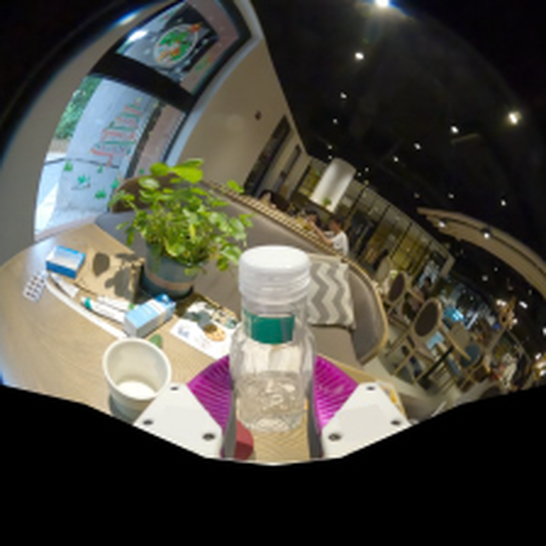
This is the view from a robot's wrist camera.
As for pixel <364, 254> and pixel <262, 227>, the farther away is pixel <364, 254>.
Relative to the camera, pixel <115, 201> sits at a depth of 0.30 m.
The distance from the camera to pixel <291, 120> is 3.29 m.
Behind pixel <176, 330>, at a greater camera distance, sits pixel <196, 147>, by 1.16 m.
